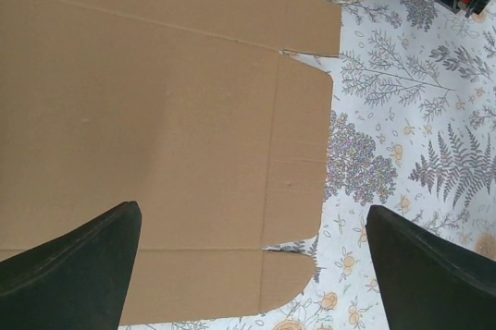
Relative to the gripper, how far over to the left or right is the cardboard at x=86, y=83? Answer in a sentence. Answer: The lateral offset of the cardboard at x=86, y=83 from the gripper fingertips is 12.9 cm left.
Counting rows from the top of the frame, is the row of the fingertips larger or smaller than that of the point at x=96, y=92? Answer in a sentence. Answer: The row number is larger for the fingertips.
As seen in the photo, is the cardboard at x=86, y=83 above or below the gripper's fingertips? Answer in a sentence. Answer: In the photo, the cardboard at x=86, y=83 is above the gripper's fingertips.
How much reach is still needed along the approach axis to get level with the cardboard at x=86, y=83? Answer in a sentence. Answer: The along-axis distance from the fingertips to the cardboard at x=86, y=83 works out to 15.4 cm.
